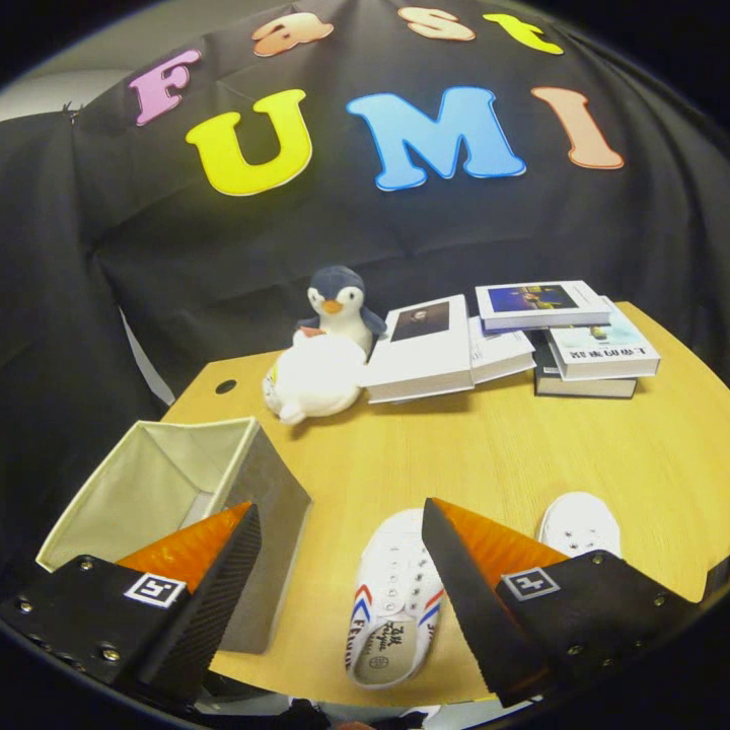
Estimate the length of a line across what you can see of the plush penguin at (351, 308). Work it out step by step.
Physical size ~ 15.6 cm
Edge pixels: (308, 289), (383, 322)
Size in pixels = sqrt((383 - 308)**2 + (322 - 289)**2) = 82 px
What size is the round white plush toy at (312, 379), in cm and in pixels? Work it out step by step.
Physical size ~ 15.9 cm
Edge pixels: (267, 372), (360, 387)
Size in pixels = sqrt((360 - 267)**2 + (387 - 372)**2) = 94 px
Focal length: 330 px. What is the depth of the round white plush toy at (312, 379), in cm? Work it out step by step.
Depth = focal length * physical size / size in pixels = 330 * 15.9 / 94 = 55.8 cm
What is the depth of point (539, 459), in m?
0.345
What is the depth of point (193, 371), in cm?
109.9
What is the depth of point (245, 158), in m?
0.630
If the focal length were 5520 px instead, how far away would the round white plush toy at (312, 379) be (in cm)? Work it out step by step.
Depth = focal length * physical size / size in pixels = 5520 * 15.9 / 94 = 933.7 cm
